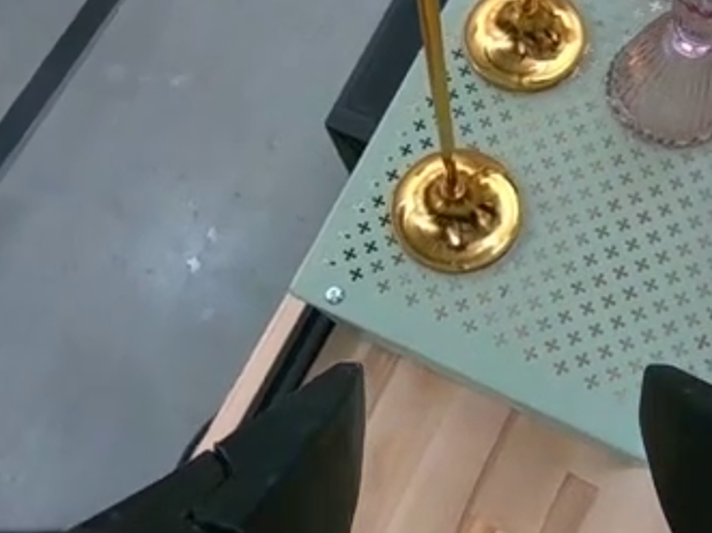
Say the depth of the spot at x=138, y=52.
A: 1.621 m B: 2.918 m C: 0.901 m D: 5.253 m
A
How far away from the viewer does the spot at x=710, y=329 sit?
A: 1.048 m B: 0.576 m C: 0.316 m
C
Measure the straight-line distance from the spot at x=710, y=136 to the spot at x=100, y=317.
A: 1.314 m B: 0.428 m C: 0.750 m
A
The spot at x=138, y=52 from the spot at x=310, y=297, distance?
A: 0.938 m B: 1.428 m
B
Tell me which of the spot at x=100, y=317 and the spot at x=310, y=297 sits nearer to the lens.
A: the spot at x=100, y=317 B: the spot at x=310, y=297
B
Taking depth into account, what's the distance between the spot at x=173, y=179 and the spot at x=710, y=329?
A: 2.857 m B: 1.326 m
B
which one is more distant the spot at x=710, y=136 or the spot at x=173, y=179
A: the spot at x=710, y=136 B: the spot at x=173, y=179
B
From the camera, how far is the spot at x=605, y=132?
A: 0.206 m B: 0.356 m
B
